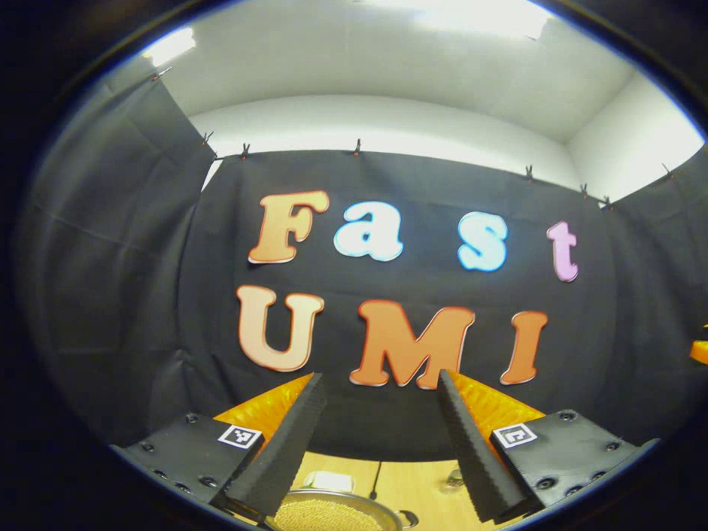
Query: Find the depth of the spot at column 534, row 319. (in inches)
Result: 22.0 in
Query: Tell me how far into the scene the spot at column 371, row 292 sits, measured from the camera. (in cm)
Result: 70.8 cm
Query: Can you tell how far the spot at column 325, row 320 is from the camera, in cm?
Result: 72.8 cm
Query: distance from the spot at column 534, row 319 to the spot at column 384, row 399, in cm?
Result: 55.0 cm
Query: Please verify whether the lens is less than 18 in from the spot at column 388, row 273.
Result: no
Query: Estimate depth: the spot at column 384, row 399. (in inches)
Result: 25.6 in
